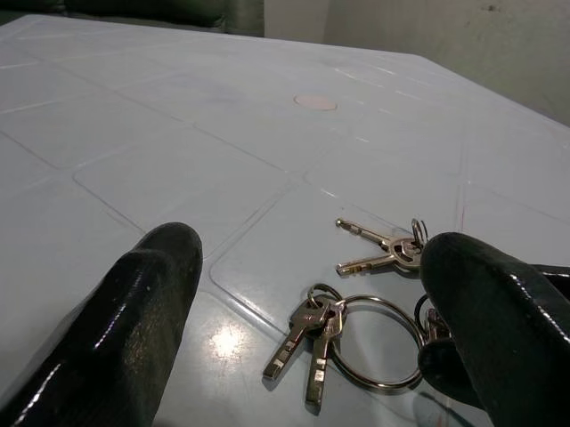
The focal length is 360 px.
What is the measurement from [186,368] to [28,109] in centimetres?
27.4

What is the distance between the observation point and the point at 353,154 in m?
0.295

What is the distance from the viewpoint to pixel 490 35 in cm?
89.2

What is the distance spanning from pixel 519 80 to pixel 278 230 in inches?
35.79

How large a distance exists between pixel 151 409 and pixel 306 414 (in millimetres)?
59

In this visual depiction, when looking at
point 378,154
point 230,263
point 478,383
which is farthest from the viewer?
point 378,154

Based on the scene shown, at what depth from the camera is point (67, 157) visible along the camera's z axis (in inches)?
9.09

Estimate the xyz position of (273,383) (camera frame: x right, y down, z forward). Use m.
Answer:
(-0.006, 0.057, 0.122)

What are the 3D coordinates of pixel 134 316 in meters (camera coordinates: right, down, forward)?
(-0.027, 0.018, 0.063)

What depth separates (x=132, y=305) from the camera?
0.064 metres

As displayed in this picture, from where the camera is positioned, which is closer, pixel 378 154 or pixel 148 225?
pixel 148 225

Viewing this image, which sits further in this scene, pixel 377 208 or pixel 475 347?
pixel 377 208

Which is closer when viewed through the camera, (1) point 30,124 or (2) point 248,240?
(2) point 248,240

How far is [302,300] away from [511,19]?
3.276 feet

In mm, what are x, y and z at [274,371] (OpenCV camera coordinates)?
(-5, 53, 123)

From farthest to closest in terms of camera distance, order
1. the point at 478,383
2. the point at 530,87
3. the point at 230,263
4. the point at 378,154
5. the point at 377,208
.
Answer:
the point at 530,87, the point at 378,154, the point at 377,208, the point at 230,263, the point at 478,383

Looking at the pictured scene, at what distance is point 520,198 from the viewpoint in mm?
267

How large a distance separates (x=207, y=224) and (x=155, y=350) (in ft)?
0.403

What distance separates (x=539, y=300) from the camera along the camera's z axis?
6.5 centimetres

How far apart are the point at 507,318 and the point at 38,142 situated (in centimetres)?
28.0

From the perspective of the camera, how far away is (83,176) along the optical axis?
0.701 ft

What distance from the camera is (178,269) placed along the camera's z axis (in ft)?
0.262

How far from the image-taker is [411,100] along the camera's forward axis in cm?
47.9
